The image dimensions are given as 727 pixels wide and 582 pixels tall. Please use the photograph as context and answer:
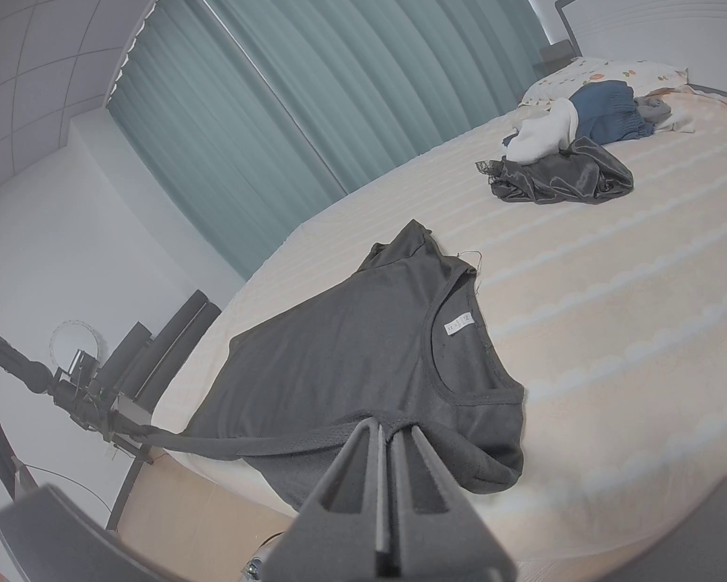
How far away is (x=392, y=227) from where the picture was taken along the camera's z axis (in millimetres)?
589

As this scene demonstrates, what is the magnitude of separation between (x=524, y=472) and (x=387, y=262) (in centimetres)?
36.6

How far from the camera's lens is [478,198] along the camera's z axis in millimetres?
440

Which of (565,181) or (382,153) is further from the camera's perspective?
(382,153)

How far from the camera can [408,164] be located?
1.157 metres

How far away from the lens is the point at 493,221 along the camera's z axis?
355mm

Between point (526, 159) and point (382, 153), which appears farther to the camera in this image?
point (382, 153)

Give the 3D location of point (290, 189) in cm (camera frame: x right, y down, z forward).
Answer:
(-59.5, -81.5, 187.5)

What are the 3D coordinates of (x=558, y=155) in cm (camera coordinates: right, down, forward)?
(31.3, -22.1, 29.5)

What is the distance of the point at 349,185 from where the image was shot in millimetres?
1742

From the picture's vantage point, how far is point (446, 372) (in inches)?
8.46

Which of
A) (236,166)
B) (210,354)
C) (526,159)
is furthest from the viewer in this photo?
(236,166)

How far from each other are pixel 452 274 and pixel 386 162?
1.539 meters

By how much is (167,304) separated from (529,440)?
276.5cm

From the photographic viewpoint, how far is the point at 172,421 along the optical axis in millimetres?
525

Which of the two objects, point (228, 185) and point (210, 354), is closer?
point (210, 354)

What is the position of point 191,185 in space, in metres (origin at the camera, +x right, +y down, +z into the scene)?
(-1.675, -1.014, 1.992)

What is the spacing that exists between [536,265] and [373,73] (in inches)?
64.13

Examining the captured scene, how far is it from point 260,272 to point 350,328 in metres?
1.015

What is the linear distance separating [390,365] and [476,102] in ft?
5.549

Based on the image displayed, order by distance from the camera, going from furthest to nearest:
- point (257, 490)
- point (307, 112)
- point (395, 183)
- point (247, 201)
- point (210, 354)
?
point (247, 201) → point (307, 112) → point (395, 183) → point (210, 354) → point (257, 490)

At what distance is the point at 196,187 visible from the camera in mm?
2009

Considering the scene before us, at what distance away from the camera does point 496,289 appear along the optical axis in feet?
0.841
